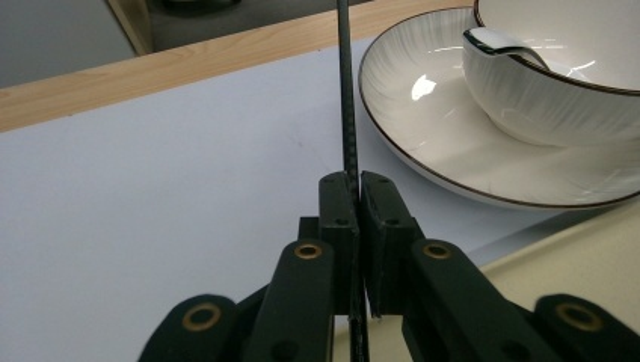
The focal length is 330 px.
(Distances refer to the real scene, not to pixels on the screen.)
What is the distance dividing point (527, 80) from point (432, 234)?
86 mm

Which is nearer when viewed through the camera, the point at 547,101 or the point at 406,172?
the point at 547,101

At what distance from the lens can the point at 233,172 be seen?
20.7 cm

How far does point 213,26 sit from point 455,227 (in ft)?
5.168

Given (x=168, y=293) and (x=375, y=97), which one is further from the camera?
(x=375, y=97)

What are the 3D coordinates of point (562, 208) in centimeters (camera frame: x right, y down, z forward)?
(11.1, 1.3, 14.9)

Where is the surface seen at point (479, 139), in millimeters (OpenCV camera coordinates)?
(100, -26, 205)

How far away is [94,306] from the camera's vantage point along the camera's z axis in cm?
16.2

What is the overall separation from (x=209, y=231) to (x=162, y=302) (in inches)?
1.65

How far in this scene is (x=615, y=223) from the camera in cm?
16.8

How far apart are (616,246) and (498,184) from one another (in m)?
0.062

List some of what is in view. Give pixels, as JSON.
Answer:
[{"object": "chopstick", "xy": [346, 91]}]

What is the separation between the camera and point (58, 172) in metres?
0.214

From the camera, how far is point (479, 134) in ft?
0.681

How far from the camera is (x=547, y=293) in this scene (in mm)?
154

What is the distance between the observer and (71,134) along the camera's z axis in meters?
0.234

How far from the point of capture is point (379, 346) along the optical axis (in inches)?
5.40

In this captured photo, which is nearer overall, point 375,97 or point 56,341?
point 56,341
